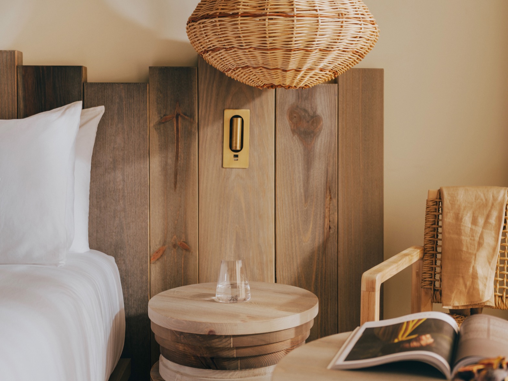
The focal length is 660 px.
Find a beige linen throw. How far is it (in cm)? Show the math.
Location: (470, 244)
Endpoints: (465, 307), (476, 186)
Apparent size = sqrt((476 - 465)^2 + (307 - 186)^2) = 121 px
Real size ≈ 33.6 cm
Depth = focal length * real size / apparent size = 660 * 33.6 / 121 = 183.3 cm
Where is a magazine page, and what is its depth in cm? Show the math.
Location: (400, 342)
Endpoints: (337, 353), (457, 332)
Apparent size = sqrt((457 - 337)^2 + (353 - 332)^2) = 122 px
Real size ≈ 23.1 cm
Depth = focal length * real size / apparent size = 660 * 23.1 / 122 = 125.0 cm
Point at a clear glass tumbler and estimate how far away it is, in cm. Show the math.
Location: (232, 282)
Endpoints: (232, 259), (232, 302)
Apparent size = 302 - 259 = 43 px
Real size ≈ 11.1 cm
Depth = focal length * real size / apparent size = 660 * 11.1 / 43 = 170.4 cm
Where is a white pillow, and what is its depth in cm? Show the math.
Location: (84, 174)
Endpoints: (77, 251), (89, 108)
Apparent size = sqrt((89 - 77)^2 + (251 - 108)^2) = 144 px
Real size ≈ 42.4 cm
Depth = focal length * real size / apparent size = 660 * 42.4 / 144 = 194.3 cm
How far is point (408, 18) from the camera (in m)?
2.06
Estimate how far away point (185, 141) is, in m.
2.03
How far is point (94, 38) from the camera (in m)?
2.07
